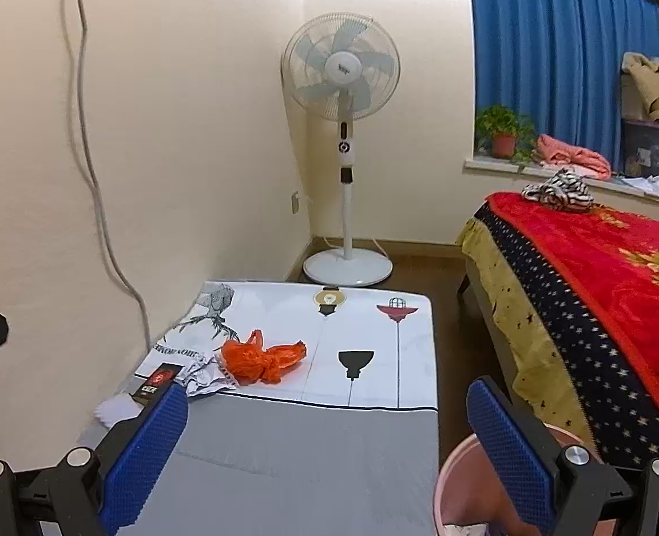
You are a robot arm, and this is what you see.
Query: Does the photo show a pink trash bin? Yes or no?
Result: Yes.
